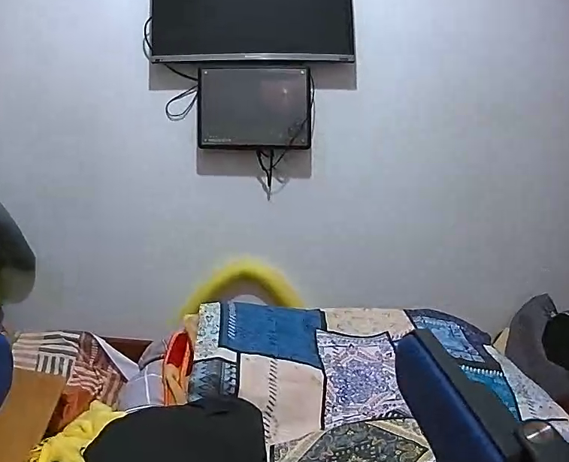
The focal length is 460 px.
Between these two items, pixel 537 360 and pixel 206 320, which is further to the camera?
pixel 537 360

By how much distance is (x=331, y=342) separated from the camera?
3.113 feet

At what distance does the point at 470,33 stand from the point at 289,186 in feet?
3.119

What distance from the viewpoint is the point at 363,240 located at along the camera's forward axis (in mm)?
1712

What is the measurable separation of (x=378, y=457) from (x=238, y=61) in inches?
52.44

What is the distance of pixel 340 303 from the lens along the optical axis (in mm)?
1752

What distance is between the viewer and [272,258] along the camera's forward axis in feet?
5.591

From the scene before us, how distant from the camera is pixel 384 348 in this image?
0.939m

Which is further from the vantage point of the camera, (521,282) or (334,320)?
(521,282)

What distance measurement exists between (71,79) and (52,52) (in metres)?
0.143

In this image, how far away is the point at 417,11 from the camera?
1571mm

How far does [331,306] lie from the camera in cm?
175.0

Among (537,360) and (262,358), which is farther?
(537,360)

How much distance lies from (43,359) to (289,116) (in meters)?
1.084

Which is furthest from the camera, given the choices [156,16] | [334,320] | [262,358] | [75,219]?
[75,219]

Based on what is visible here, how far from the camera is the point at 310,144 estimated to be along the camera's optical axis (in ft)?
5.166

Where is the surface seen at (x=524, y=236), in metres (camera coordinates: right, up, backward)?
(1.007, -0.035, -1.743)

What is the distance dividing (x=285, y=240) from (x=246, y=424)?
113.5 cm

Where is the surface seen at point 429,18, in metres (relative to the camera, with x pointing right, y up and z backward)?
(0.585, 0.792, -1.578)

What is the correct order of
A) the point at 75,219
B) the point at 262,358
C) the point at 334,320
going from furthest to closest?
the point at 75,219 → the point at 334,320 → the point at 262,358

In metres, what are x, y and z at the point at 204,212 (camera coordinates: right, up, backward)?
(-0.289, 0.066, -1.662)

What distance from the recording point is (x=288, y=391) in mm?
788

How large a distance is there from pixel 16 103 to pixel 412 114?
1.535 metres
